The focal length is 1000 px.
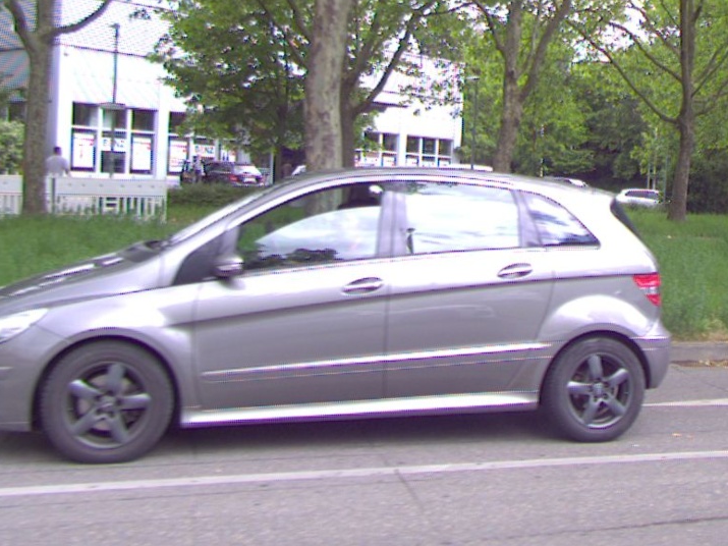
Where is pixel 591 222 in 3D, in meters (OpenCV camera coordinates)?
(1.40, -0.30, 6.06)

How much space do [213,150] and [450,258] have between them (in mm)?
43929

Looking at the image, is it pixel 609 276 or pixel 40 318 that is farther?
pixel 609 276

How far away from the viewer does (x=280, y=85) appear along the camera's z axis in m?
32.6

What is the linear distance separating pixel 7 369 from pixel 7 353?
8 cm

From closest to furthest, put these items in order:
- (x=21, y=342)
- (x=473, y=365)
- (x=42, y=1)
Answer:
1. (x=21, y=342)
2. (x=473, y=365)
3. (x=42, y=1)

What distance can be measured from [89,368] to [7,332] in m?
0.47

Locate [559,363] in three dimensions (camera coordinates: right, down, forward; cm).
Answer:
(117, 52, 595)

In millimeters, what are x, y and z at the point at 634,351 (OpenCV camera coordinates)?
(1663, 468, 6036)

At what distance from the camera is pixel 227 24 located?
30.9m

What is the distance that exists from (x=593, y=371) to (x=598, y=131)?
67.6m

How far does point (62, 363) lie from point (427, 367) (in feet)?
6.25

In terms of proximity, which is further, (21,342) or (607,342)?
(607,342)

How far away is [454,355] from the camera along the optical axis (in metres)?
5.77

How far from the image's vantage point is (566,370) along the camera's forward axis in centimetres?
596

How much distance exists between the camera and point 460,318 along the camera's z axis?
5.82 metres

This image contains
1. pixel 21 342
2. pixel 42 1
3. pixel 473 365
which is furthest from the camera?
pixel 42 1

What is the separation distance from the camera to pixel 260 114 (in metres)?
34.7

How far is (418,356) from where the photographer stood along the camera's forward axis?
5.70 metres

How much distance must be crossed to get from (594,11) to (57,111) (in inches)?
907

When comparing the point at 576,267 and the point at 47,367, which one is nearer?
the point at 47,367

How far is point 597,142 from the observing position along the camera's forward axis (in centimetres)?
7565

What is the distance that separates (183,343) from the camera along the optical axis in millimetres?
5540
